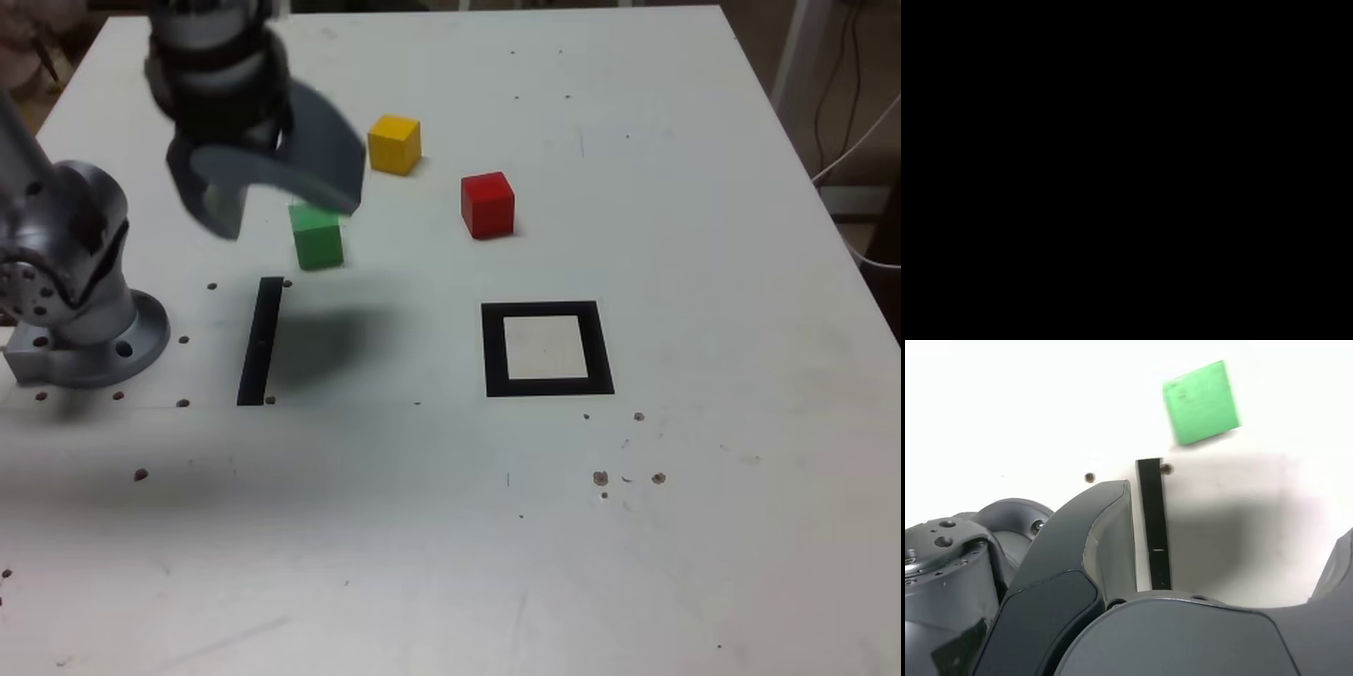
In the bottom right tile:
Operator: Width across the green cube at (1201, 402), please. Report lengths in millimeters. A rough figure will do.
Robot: 39 mm, roughly.
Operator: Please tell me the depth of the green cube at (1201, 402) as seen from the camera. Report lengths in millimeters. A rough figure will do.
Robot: Estimated at 165 mm.
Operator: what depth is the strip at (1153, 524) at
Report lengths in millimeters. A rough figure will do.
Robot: The strip at (1153, 524) sits about 236 mm away.
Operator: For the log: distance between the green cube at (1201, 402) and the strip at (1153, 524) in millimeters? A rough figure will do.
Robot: 108 mm or so.
